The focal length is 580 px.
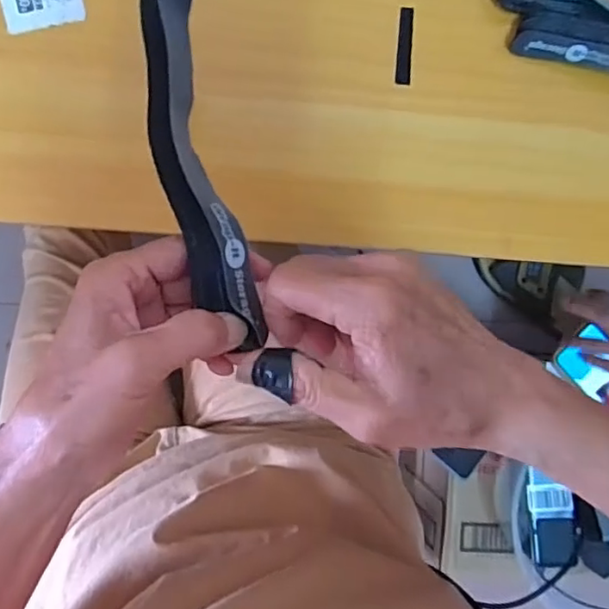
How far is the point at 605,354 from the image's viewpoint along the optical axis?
0.686m

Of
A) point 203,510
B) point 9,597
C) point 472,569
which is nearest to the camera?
point 9,597

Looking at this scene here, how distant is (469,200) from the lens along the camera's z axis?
0.402m

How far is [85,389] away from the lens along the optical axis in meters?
0.214

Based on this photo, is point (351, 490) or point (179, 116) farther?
point (351, 490)

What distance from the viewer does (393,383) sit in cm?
22.9

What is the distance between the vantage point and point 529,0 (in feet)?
1.243

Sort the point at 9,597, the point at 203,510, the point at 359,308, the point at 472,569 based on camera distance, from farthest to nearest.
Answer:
the point at 472,569 → the point at 203,510 → the point at 9,597 → the point at 359,308

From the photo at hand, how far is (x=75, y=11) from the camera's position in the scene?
347mm

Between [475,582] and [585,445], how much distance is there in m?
0.525

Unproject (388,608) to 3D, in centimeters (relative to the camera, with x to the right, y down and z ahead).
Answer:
(4.1, 15.1, 31.0)

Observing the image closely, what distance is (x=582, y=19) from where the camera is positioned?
0.384m

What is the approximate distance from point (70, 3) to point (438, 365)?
317 millimetres

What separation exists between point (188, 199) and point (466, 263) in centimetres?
74.5

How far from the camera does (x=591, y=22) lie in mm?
384

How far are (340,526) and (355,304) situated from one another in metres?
0.203

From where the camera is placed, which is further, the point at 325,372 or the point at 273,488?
the point at 273,488

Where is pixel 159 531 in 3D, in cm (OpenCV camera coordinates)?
(-8.7, 13.4, 35.7)

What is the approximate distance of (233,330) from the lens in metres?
0.244

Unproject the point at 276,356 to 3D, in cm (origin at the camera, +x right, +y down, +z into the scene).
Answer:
(-1.1, 1.9, 23.3)

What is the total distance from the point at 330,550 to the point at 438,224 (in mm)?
219

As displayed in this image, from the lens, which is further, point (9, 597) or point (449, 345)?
point (9, 597)

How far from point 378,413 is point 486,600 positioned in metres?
0.576
